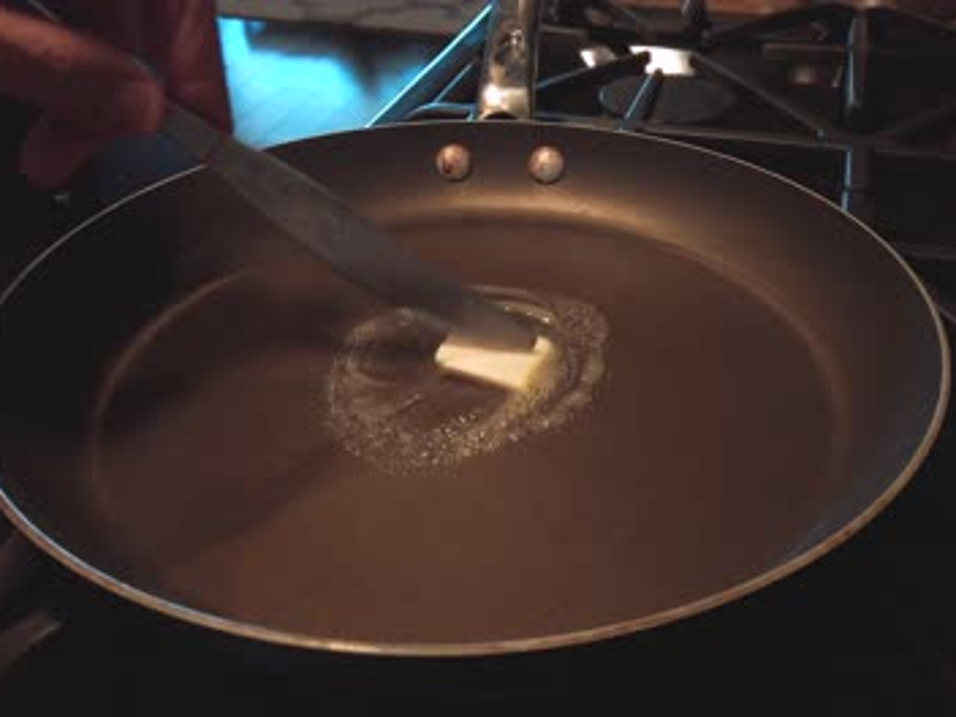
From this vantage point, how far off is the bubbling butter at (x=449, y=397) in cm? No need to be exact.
52cm
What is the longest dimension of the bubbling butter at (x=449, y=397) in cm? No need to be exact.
9cm
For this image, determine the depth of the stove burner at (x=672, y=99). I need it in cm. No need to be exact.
69cm
